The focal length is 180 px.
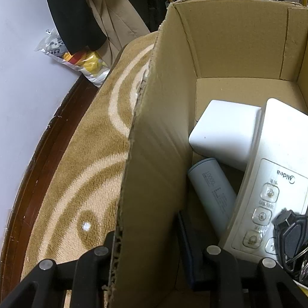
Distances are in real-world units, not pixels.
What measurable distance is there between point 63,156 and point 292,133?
0.28 meters

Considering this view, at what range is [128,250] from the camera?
6.6 cm

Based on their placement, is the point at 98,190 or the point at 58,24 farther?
the point at 58,24

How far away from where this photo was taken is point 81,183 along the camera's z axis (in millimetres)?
220

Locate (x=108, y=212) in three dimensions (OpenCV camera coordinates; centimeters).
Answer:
(-4.9, 6.3, 18.9)

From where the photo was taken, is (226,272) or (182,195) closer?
(226,272)

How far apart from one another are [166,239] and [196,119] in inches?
5.06

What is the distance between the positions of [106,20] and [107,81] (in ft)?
2.13

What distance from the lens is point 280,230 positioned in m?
0.08

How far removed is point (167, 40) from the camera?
0.11 m

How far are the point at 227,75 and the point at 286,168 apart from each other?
0.15m

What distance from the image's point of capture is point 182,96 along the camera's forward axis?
14.0cm

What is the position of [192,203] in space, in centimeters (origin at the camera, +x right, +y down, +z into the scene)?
(3.3, 4.2, 15.1)

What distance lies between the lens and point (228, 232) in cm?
9.0

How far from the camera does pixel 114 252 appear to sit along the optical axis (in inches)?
2.40

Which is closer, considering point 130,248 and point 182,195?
point 130,248

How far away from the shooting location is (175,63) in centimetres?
12.6

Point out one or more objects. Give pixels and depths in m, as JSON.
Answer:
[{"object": "white block", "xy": [224, 131], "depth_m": 0.138}, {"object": "pale blue power bank", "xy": [210, 194], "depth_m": 0.126}, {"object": "open cardboard box", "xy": [242, 42], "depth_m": 0.151}, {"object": "plastic bag", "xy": [77, 60], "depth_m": 0.793}]
